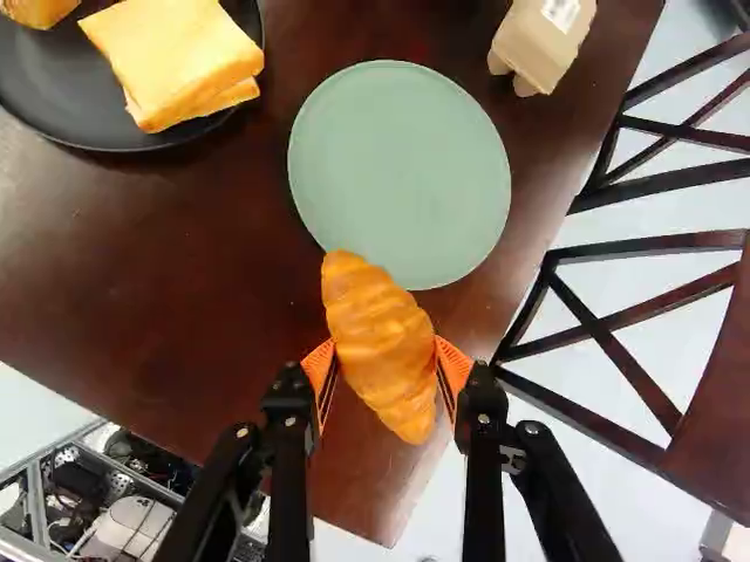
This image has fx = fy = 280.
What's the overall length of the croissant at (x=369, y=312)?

0.13 metres

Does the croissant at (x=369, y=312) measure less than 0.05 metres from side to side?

no

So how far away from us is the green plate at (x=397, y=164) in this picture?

0.31 metres

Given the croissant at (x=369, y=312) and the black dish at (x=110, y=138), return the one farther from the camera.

the black dish

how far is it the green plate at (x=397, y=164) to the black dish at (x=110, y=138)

0.27 metres

